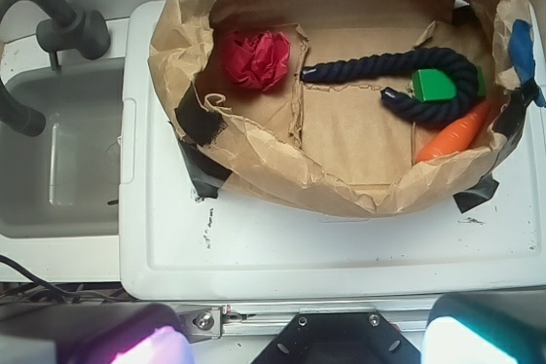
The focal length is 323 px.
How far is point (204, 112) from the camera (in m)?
0.169
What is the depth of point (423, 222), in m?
0.285
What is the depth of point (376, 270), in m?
0.282
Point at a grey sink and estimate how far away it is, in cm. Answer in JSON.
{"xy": [58, 146], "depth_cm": 38.7}
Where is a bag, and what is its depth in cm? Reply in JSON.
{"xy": [321, 181], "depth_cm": 16.2}
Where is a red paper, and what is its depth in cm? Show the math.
Position in the image: (256, 57)
Edge pixels: (220, 61), (287, 61)
Size in pixels = 287 - 220 = 67 px
Actual size ≈ 5.6 cm
Depth = focal length · actual size / size in pixels = 323 · 5.6 / 67 = 27.0 cm
